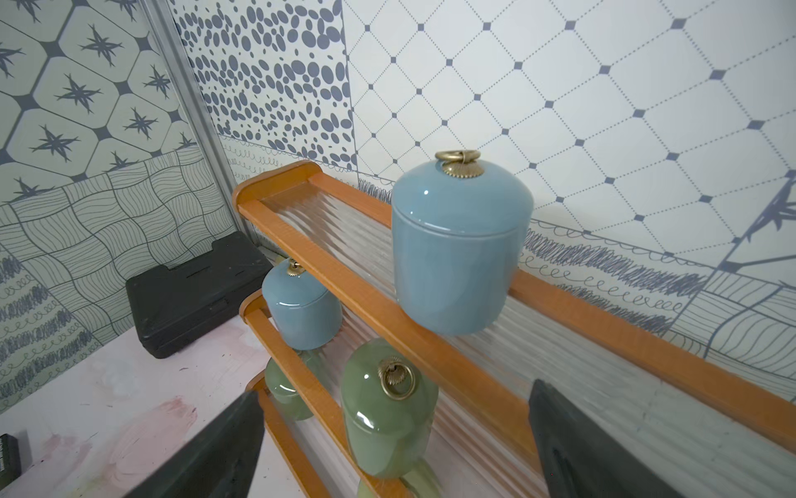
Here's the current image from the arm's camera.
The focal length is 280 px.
How far must I push the gripper forward so the fingertips line up with the pale blue glossy ceramic canister at (x=462, y=206)? (Unit: meters) Answer: 0.061 meters.
Is the gripper pointing at the pale blue glossy ceramic canister at (x=462, y=206) tightly enough, meaning within 0.03 meters? Answer: No.
